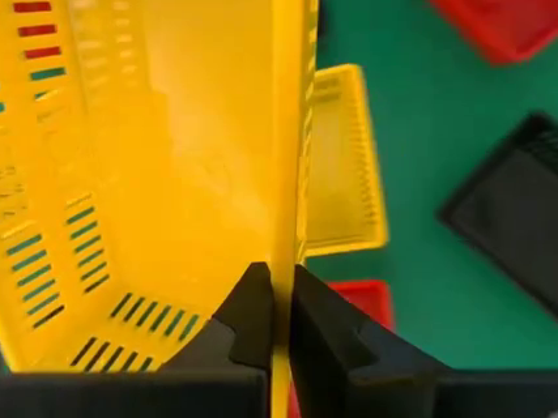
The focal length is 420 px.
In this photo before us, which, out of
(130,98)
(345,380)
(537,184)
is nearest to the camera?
(345,380)

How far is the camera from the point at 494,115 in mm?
392

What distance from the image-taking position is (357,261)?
409 mm

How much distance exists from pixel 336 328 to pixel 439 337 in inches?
14.38

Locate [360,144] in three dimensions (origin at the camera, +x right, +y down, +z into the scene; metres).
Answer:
(0.075, -0.060, 0.401)

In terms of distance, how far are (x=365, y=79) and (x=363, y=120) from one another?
5.7cm

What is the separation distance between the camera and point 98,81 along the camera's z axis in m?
0.17

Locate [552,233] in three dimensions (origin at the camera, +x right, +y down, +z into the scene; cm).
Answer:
(23.4, 2.1, 38.0)

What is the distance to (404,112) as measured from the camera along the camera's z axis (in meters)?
0.41

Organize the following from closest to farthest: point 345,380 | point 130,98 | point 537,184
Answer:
1. point 345,380
2. point 130,98
3. point 537,184

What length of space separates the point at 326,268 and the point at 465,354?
14.4cm

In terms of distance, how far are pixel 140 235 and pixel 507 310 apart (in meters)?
0.33

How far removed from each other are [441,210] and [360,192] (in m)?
0.07

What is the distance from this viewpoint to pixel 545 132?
351mm

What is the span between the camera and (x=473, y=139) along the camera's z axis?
0.40 meters

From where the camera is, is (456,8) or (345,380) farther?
(456,8)

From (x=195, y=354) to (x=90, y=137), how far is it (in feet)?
0.49

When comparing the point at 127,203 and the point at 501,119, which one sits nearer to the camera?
the point at 127,203

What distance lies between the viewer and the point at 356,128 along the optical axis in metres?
0.40

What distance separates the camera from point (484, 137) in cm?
39.3

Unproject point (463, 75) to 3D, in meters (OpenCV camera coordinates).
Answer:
(0.168, -0.122, 0.398)

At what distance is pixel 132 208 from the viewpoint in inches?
7.73

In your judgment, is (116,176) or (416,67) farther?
(416,67)
